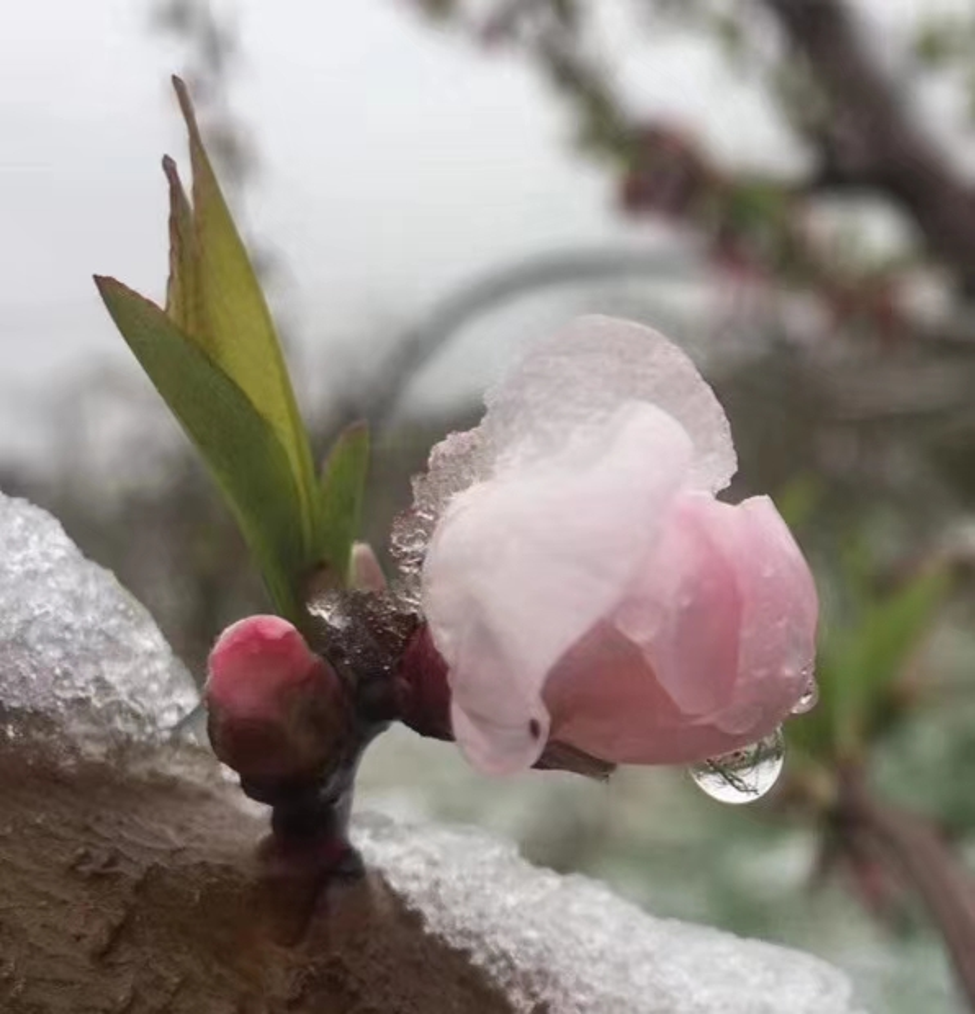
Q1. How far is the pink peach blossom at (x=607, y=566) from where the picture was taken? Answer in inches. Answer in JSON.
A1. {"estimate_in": 3.1}

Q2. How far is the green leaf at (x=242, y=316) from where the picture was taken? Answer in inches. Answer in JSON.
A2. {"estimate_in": 3.9}

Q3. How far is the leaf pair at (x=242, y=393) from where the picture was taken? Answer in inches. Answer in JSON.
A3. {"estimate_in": 3.8}

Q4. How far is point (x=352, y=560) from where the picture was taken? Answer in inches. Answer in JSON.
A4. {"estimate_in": 4.0}

